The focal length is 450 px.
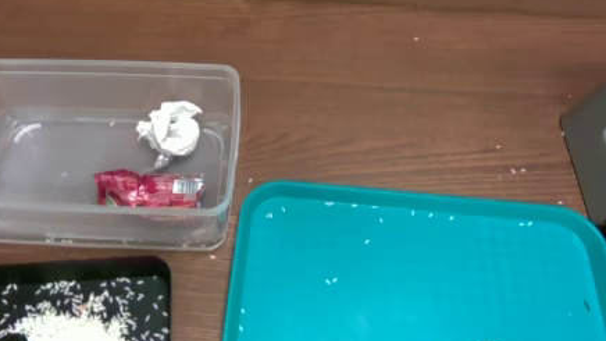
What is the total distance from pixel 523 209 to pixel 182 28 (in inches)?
20.47

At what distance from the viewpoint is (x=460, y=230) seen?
1.780ft

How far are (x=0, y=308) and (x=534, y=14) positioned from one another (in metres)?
0.834

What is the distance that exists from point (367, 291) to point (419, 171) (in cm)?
17.3

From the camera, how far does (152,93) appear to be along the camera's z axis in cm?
53.1

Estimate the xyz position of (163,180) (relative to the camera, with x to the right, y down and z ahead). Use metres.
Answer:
(-0.165, 0.011, 0.519)

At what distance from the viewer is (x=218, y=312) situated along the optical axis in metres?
0.466

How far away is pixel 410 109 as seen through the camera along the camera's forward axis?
0.632 metres

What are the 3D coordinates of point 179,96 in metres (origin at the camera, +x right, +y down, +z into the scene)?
(-0.147, -0.088, 0.532)

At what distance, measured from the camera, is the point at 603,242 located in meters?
0.535

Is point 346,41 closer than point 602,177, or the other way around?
point 602,177

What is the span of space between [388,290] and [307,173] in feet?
0.552

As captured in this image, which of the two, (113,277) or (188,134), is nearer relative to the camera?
(113,277)

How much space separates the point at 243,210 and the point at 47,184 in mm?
242

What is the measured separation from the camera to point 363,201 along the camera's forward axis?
545 mm

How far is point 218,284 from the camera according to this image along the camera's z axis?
48.1 centimetres

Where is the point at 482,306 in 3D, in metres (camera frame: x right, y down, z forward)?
(0.191, 0.146, 0.498)

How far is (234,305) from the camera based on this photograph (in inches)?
18.21

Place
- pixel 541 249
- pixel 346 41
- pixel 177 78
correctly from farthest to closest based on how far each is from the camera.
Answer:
pixel 346 41, pixel 541 249, pixel 177 78

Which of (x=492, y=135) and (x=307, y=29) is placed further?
(x=307, y=29)

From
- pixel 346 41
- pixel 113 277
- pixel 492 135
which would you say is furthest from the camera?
pixel 346 41

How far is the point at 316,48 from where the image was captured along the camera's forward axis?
0.675 m

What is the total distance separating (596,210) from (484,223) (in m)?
0.132
